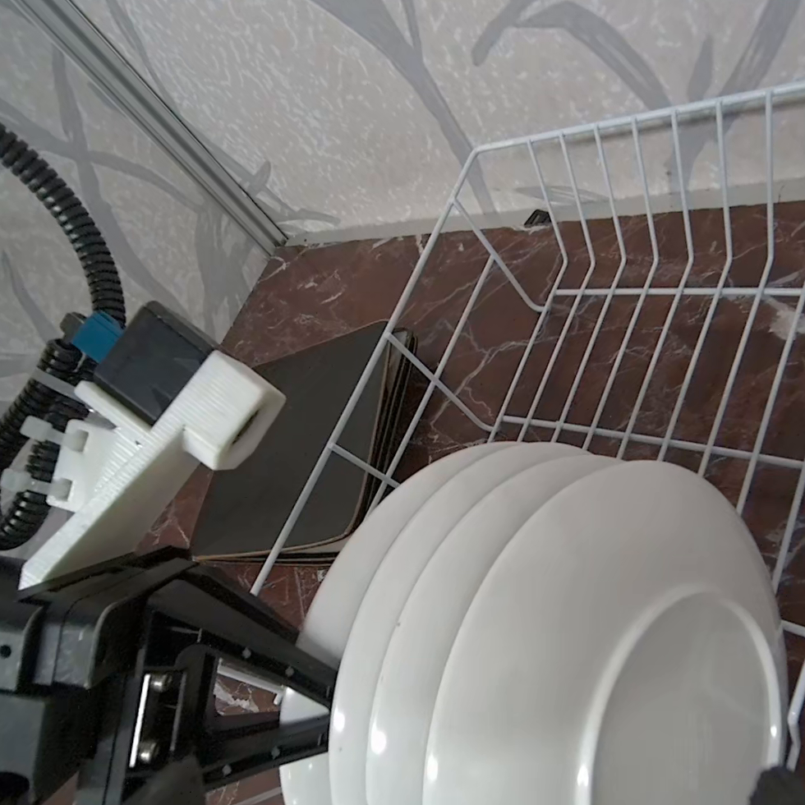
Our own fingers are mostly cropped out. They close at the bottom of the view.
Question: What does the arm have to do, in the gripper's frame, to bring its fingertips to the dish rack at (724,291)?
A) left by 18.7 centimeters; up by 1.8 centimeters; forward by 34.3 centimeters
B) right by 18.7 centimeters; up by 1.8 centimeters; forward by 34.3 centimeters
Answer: B

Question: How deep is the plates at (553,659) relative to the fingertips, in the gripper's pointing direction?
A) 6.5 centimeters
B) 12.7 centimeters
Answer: A

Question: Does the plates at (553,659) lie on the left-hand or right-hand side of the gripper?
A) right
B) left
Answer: A

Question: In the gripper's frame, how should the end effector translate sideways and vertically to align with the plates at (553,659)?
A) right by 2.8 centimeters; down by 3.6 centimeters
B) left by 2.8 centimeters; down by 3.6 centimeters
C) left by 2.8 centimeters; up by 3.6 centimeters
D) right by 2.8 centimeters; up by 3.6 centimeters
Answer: A

